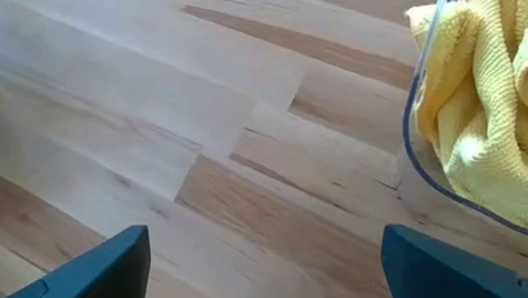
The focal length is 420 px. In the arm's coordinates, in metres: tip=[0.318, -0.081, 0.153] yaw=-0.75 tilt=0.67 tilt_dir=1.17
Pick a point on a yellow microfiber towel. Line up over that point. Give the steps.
Yellow microfiber towel: at (526, 111)
Where the gripper would land: (315, 266)
Error right in the image ~ 0.103 m
Error up in the image ~ 0.066 m
Image right, in the arm's axes = (cos(yaw), sin(yaw)) = (cos(-0.75), sin(-0.75)) = (0.732, -0.682)
Image up, in the arm's axes = (-sin(yaw), cos(yaw)) = (0.682, 0.732)
Move = error right * image right + error up * image up = 0.103 * (0.732, -0.682) + 0.066 * (0.682, 0.732) = (0.120, -0.022) m
New position = tip + move = (0.318, -0.081) + (0.120, -0.022) = (0.438, -0.103) m
Length of the move = sqrt(0.120**2 + (-0.022)**2) = 0.122 m
Lined up to begin with (within 0.02 m)? 0.122 >= 0.02, so no
